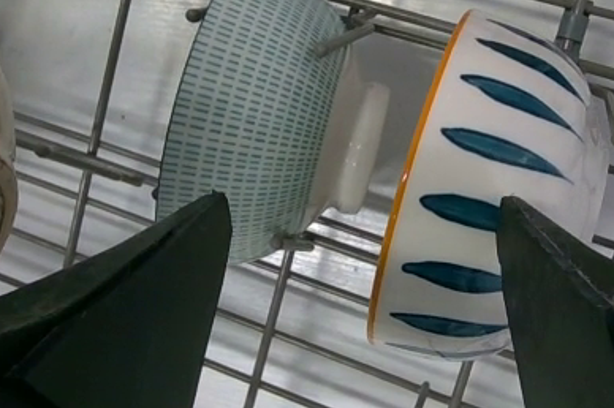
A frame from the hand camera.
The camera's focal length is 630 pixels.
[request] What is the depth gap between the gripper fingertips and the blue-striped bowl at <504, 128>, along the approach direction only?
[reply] Looks like 1.6 centimeters.
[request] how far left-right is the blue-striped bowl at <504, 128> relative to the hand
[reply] For the blue-striped bowl at <504, 128>: 3.5 centimeters to the right.
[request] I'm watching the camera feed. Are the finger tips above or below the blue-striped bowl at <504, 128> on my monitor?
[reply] In the picture, the finger tips are below the blue-striped bowl at <504, 128>.
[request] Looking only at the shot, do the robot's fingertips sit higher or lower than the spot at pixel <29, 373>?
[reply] The robot's fingertips are higher in the shot.
